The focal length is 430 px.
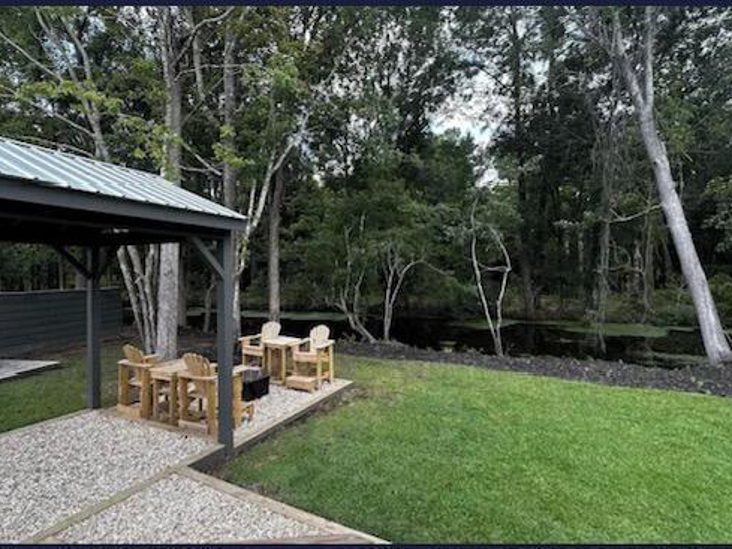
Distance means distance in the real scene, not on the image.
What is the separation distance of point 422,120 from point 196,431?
12642mm

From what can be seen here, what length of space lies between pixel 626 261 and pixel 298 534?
18.4 metres

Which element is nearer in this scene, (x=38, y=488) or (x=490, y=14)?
(x=38, y=488)

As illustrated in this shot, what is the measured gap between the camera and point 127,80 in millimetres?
8191

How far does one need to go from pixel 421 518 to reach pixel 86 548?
2.00 meters

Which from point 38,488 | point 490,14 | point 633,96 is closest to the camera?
point 38,488

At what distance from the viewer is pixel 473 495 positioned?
315 cm

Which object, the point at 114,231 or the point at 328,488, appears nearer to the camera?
the point at 328,488

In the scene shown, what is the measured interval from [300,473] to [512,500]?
163 centimetres

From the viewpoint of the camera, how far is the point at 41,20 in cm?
669

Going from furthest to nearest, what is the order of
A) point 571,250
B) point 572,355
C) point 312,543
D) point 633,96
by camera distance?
point 571,250 > point 572,355 > point 633,96 > point 312,543

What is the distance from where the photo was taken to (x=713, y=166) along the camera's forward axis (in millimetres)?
14187

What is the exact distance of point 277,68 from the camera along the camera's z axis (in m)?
6.73

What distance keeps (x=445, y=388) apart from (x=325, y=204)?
575cm

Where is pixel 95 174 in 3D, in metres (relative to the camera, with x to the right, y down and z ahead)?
(-2.17, -0.80, 3.39)

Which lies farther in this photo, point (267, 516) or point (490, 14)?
point (490, 14)

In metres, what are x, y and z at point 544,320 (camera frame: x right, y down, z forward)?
(6.35, 1.66, 15.53)

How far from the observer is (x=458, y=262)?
11765mm

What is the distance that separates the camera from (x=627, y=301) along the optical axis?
48.5 feet

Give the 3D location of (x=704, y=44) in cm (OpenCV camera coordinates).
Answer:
(880, -600, 1141)

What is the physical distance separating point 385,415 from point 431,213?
604 centimetres

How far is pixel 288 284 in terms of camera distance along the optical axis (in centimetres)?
1518

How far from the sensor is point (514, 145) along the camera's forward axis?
16069 millimetres
